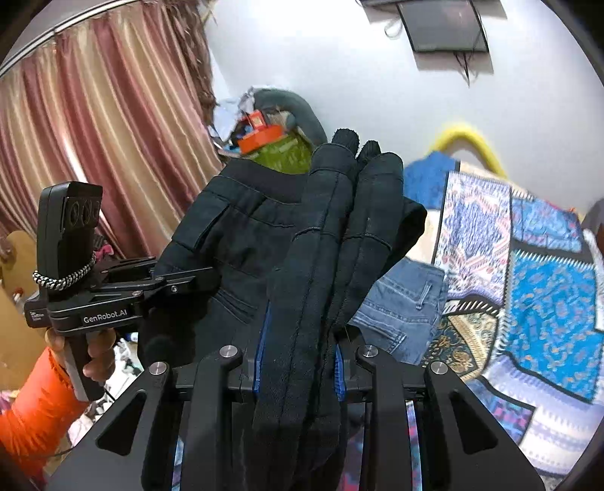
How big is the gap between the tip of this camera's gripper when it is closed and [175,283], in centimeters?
8.7

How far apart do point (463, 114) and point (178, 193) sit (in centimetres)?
178.3

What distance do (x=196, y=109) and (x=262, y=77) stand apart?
21.62 inches

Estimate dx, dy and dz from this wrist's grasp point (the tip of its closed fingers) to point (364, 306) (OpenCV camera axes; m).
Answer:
(0.115, 0.057, 0.249)

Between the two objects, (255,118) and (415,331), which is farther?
(255,118)

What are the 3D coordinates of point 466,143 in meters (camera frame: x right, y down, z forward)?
(0.917, -0.574, 0.902)

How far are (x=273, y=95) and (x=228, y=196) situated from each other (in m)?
1.448

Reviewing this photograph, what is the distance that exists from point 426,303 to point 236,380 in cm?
34.9

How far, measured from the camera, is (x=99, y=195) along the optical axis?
0.132m

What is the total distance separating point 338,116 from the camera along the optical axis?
1.309 meters

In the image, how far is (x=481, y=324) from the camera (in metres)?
0.234

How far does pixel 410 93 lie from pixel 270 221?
128.7 cm

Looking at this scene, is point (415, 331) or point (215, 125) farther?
point (215, 125)

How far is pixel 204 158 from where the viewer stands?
1464mm

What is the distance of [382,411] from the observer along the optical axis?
0.162 ft

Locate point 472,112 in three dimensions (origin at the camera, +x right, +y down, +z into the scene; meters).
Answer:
(0.901, -0.703, 0.770)

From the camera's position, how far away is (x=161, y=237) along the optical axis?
1361mm

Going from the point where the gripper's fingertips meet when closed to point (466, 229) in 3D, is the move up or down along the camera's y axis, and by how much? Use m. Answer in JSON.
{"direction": "up", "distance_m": 0.081}

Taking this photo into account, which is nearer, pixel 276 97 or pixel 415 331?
pixel 415 331

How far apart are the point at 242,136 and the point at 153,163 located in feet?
2.074

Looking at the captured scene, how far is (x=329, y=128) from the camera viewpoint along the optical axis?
141.0cm

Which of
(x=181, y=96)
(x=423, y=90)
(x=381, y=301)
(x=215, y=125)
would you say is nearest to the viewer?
(x=381, y=301)

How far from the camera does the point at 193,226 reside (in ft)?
0.551

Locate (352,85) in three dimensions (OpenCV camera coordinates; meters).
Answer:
(0.334, -0.976, 1.102)

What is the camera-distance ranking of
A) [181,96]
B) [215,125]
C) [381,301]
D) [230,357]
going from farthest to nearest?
[215,125] > [181,96] > [381,301] > [230,357]

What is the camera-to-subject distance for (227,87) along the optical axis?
1614 millimetres

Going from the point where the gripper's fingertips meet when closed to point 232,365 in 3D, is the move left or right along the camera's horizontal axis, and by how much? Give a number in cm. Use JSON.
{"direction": "left", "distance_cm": 2.3}
